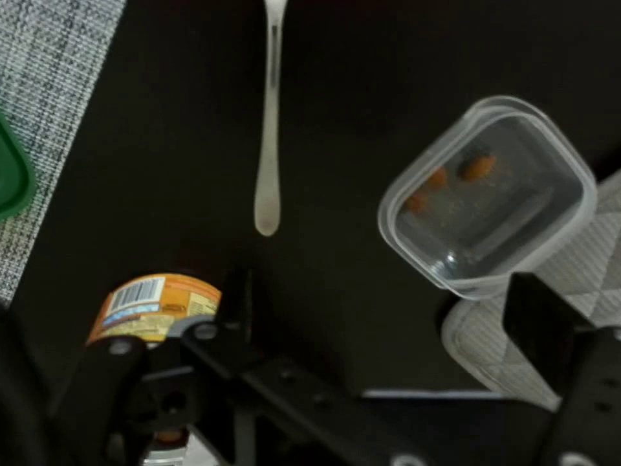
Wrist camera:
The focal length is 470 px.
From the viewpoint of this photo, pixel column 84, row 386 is 93 mm away.
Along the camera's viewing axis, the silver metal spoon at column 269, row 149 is 237 mm out.
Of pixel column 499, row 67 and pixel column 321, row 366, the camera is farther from pixel column 321, row 366.
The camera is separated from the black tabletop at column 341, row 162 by 247 mm.
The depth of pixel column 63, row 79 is 210 mm.
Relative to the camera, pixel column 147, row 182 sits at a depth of 239 mm.
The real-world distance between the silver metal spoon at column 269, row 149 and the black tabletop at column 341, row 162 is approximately 38 mm.
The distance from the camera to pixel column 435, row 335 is 312 mm.
